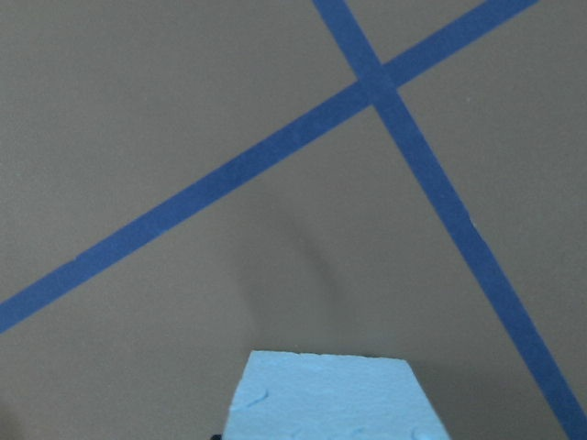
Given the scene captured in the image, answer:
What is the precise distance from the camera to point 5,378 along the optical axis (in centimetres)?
16.6

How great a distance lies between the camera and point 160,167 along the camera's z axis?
15.7cm

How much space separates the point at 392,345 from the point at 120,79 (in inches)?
5.52

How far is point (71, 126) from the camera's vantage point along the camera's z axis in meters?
0.16

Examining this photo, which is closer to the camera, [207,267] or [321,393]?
[321,393]

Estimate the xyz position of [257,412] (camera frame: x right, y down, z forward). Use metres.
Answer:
(-0.010, 0.052, 0.116)

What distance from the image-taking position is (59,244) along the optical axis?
0.527 ft

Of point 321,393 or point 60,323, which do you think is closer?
point 321,393

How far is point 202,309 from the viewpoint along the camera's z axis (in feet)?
0.53

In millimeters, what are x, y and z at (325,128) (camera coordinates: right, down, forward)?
(11, -34, 154)

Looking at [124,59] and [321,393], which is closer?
[321,393]

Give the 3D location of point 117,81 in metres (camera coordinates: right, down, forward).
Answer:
(-0.064, -0.051, 0.155)

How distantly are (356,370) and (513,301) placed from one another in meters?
0.06

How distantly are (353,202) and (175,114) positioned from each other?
2.86 inches

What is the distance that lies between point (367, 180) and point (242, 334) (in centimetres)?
7.4

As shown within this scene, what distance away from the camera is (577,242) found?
15.5cm

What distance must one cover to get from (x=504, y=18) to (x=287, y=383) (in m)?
0.14

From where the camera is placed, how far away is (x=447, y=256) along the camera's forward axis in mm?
157

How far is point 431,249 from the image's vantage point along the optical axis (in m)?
0.16

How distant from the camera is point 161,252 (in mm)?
160

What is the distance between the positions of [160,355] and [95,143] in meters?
0.08
